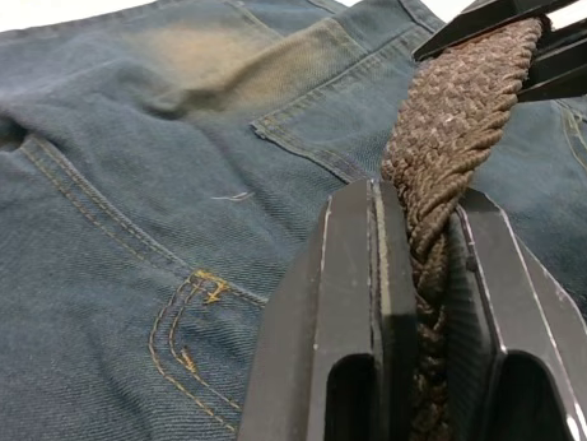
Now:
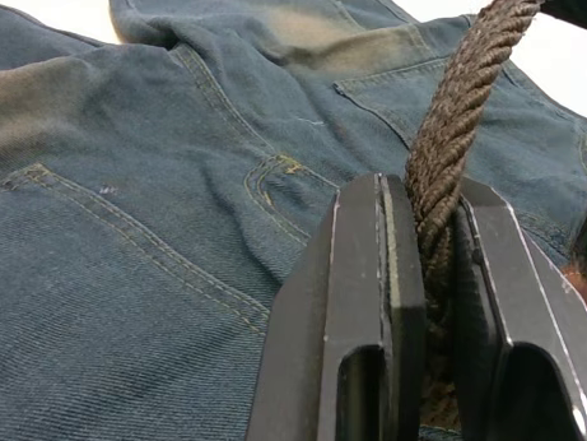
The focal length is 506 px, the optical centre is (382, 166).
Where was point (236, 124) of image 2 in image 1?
[128, 238]
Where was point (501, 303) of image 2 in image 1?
on the gripper
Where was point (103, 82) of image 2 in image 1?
out of view
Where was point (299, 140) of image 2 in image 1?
[219, 236]
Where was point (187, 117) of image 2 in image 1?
[60, 244]
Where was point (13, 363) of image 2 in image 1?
out of view
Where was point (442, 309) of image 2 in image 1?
on the gripper
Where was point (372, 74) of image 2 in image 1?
[296, 98]
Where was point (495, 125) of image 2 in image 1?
hidden
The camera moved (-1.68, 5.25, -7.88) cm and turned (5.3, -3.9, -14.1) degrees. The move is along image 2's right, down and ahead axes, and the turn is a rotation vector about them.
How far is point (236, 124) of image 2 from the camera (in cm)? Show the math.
Same point in image 1: (128, 238)
Lens distortion: small
With the camera's turn undone = (128, 238) rotated by (-5.3, 3.9, 14.1) degrees = (152, 224)
Shift in y = 224 - 124 = 100 px
Pixels from centre = 224 - 166 = 58 px
Depth = (focal length · move down - pixels from centre · move ahead) / shift = (506 · 5.25 - 58 · (-7.88)) / 100 = (2656.5 - (-457.04)) / 100 = 3113.54 / 100 = 31.1 cm
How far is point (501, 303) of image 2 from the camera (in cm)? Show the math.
Same point in image 1: it moves with the camera, so can't triangulate
Depth by eye ≈ 6.1 cm
